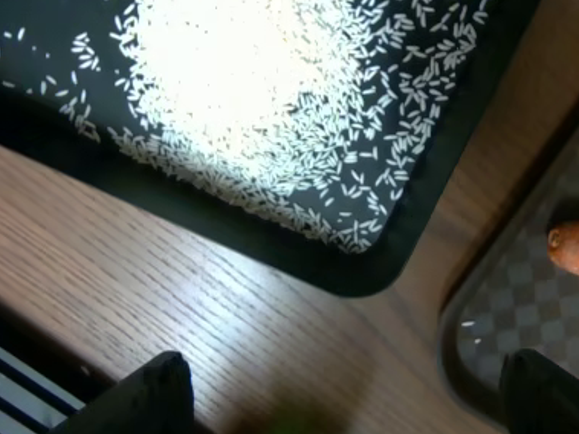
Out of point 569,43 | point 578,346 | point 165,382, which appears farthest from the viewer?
point 578,346

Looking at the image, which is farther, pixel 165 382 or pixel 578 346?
pixel 578 346

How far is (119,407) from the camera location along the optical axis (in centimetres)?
7.4

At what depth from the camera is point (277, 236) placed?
0.265 meters

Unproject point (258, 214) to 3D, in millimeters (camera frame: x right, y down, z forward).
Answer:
(-16, -1, 270)

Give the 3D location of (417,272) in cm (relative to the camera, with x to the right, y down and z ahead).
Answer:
(7.1, 3.1, 26.9)

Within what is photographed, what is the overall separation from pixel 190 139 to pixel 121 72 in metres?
0.049

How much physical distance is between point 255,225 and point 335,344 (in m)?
0.083

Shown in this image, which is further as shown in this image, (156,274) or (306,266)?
(156,274)

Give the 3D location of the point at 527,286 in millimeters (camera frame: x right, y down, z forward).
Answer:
(130, 38, 260)

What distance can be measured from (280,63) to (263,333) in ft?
0.489

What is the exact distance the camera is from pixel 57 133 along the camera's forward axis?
27.1 centimetres

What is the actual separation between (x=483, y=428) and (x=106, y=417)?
0.272 metres

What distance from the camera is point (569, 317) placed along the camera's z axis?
0.261 m

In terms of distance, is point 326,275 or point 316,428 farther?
point 316,428

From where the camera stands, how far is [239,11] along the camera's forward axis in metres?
0.249

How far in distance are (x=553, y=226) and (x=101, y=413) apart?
246 millimetres

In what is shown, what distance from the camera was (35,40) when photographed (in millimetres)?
266

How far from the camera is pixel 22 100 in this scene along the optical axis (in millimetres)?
274

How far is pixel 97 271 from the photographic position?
293 mm

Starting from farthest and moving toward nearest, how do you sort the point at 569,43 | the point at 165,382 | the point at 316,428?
the point at 316,428
the point at 569,43
the point at 165,382

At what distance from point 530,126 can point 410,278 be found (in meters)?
0.104

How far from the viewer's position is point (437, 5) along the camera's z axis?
0.236 meters
